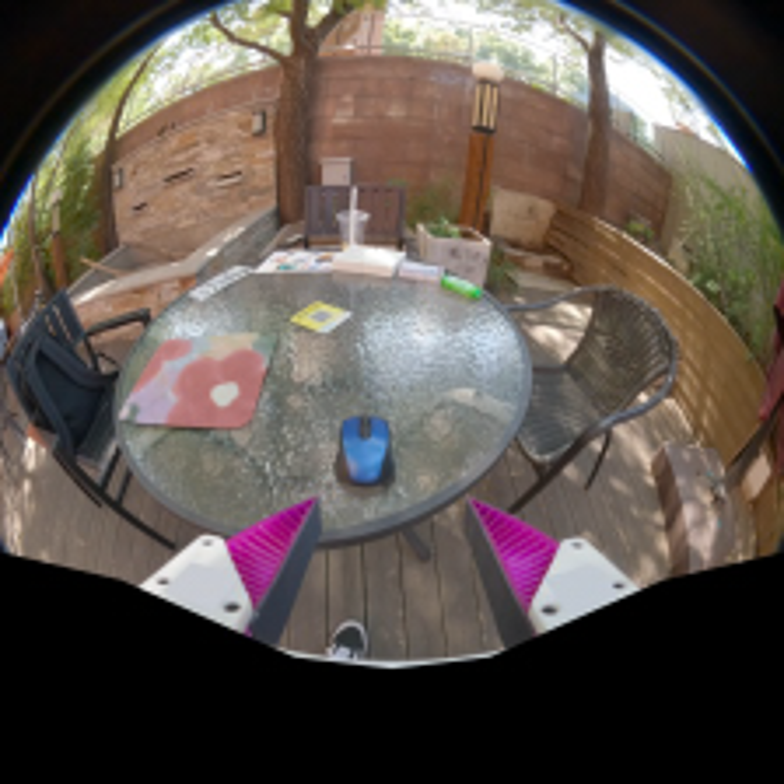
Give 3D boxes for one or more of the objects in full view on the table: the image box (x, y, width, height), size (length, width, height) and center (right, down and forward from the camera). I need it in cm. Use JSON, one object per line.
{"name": "blue computer mouse", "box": [336, 416, 60, 70], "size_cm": [7.4, 5.8, 3.4], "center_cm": [-3.0, 6.7, 32.5]}

